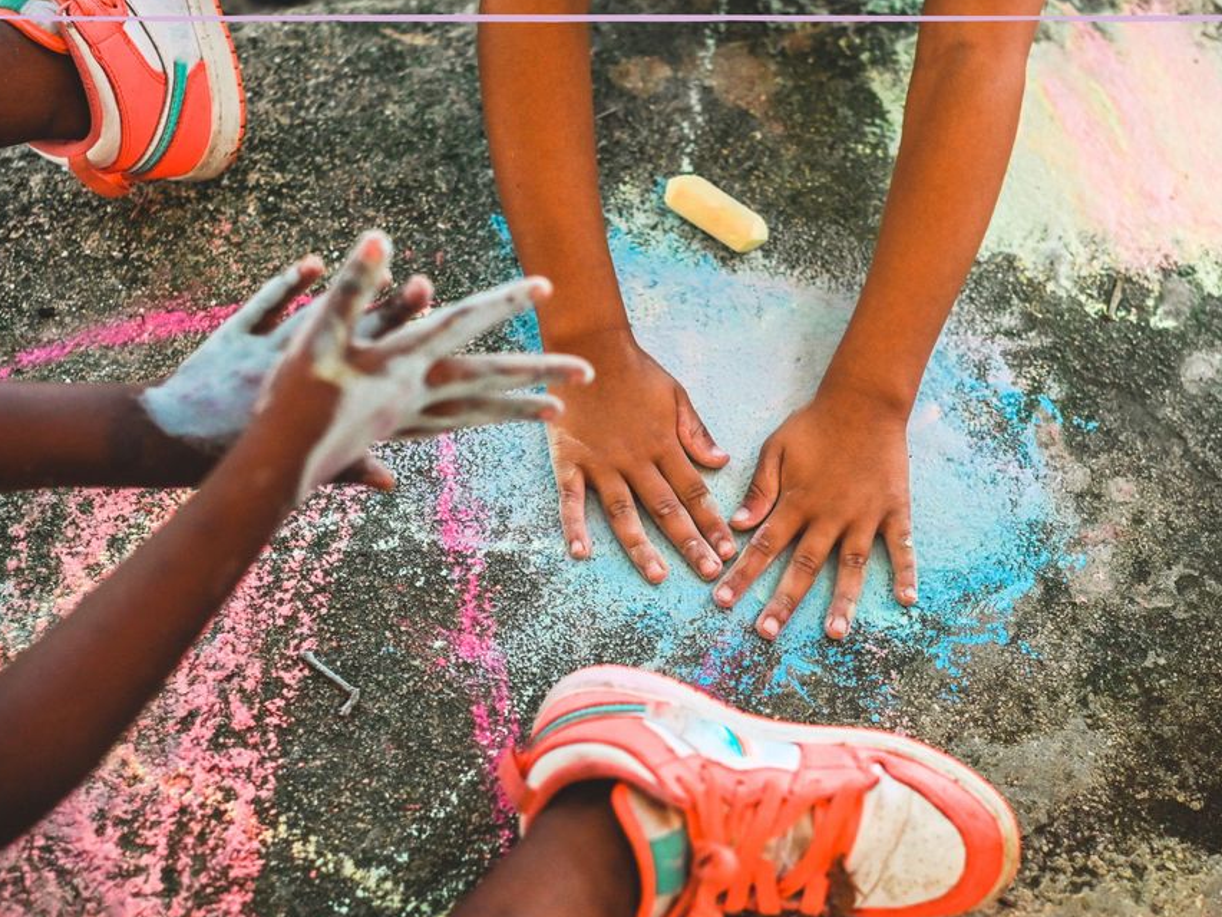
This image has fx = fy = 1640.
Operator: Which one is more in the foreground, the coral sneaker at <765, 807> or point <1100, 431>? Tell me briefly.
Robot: the coral sneaker at <765, 807>
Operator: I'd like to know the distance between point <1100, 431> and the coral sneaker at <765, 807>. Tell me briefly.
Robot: roughly 12.6 in
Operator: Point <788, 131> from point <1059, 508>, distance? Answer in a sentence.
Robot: I get 11.5 in.
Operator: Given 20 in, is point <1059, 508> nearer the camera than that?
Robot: Nope.
